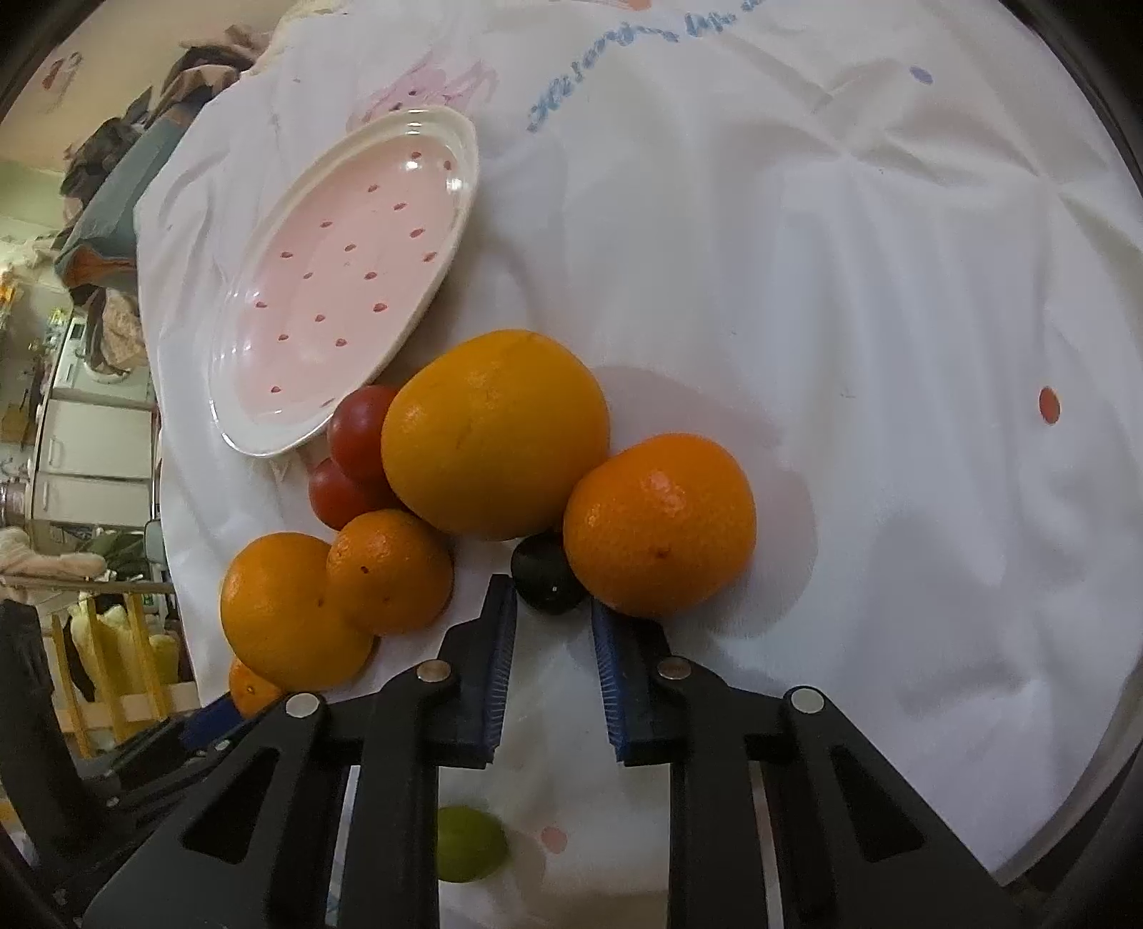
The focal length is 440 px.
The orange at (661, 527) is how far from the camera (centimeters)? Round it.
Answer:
~8 centimeters
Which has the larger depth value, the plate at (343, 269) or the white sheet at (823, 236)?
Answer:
the plate
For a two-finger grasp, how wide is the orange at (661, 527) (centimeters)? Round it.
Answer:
~4 centimeters
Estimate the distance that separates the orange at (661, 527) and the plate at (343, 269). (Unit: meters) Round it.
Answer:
~0.22 meters
